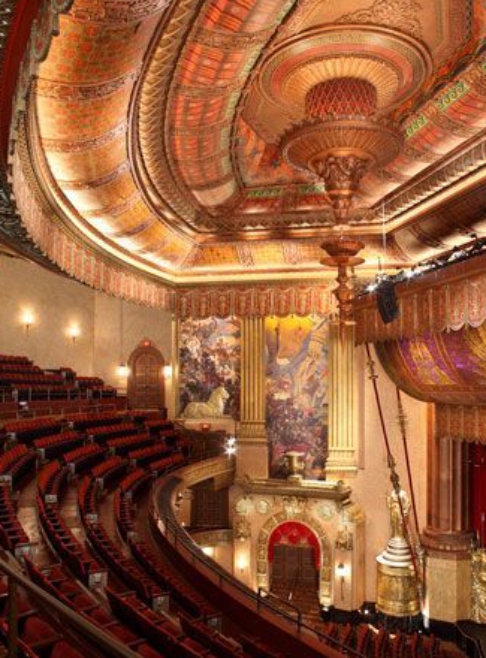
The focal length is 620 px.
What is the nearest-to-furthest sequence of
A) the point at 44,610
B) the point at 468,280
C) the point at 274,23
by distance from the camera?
the point at 44,610, the point at 274,23, the point at 468,280

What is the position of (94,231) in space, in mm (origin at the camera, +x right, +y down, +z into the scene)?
(-2191, -1455, 9269)

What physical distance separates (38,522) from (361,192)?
21.9 feet

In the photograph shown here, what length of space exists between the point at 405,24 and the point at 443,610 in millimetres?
9058

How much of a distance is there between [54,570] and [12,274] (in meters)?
13.2

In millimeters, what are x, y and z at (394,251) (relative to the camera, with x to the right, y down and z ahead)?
(2746, -1401, 11132)

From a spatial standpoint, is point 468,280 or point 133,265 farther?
point 133,265

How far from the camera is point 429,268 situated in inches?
308

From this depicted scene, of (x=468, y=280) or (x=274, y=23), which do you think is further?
(x=468, y=280)

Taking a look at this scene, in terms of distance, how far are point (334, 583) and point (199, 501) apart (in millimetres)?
3132

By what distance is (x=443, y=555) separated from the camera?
10.5m

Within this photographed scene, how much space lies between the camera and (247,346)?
12.6 meters

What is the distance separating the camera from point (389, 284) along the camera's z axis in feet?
28.4

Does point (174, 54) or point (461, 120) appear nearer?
point (174, 54)

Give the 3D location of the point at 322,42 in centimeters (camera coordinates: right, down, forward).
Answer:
(82, -297, 636)

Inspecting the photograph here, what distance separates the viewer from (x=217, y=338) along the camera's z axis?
1303 cm

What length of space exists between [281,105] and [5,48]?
4.76 meters

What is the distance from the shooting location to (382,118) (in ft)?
22.6

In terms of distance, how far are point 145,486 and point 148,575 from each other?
3.85 m

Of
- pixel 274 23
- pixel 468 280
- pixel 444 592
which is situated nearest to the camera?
pixel 274 23

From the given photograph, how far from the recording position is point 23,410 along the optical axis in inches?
469

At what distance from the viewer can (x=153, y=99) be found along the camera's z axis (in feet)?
20.8

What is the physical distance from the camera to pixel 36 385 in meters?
13.8
